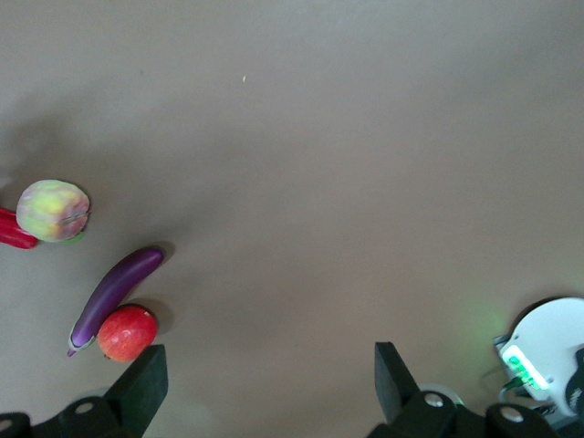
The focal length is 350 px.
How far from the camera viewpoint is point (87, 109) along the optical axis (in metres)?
0.429

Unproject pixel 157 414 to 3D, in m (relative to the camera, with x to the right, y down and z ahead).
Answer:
(-0.250, 0.356, 0.640)

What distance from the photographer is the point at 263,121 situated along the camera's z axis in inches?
17.39

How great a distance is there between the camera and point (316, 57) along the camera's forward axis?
414mm

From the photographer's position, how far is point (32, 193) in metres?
0.410

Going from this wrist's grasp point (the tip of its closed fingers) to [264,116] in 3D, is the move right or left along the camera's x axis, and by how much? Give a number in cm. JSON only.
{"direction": "left", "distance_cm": 2.7}

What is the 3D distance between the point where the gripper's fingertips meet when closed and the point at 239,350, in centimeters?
45.9

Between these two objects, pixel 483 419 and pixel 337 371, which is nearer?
pixel 483 419

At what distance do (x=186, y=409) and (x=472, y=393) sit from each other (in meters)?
0.524

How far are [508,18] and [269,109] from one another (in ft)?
0.968

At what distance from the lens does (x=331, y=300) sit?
55.2cm

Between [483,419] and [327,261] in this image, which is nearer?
[483,419]

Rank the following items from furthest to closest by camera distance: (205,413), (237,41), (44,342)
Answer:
(205,413) > (44,342) > (237,41)

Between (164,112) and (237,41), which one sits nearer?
(237,41)

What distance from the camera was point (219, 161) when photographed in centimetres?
46.0

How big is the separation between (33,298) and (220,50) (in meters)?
0.463

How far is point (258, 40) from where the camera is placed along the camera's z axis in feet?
1.329

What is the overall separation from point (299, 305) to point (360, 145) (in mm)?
261

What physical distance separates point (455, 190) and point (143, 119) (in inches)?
16.59

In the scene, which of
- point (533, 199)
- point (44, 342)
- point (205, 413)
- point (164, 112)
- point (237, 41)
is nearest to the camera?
point (237, 41)

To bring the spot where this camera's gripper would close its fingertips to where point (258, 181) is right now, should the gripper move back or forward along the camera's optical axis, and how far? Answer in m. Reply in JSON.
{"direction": "forward", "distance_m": 0.308}

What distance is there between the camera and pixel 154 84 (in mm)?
421

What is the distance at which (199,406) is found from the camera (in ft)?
2.087

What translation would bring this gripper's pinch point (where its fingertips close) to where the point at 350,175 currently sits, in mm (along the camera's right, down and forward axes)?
(86, -120, 309)

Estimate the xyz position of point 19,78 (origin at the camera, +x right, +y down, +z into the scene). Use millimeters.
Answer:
(-324, -168, 414)

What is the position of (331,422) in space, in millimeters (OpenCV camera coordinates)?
(71, 383, 664)

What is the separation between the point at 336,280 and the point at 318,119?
0.241 meters
